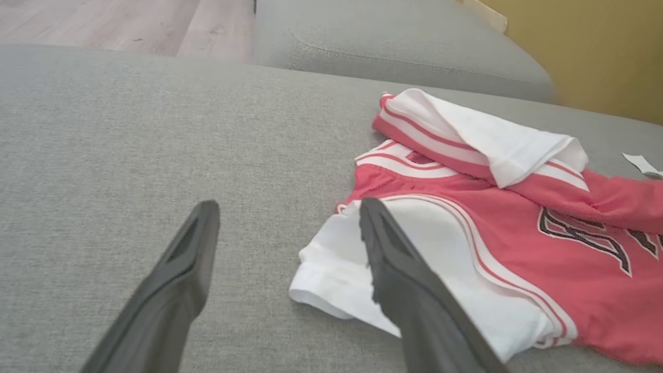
From where the camera stands, is the point at (436, 154) or the point at (209, 309) closer? the point at (209, 309)
Which is at a greater distance from the camera, the point at (193, 290) or the point at (369, 138)? the point at (369, 138)
Range to the point at (325, 128)? Roughly is fine. ~0.31 metres
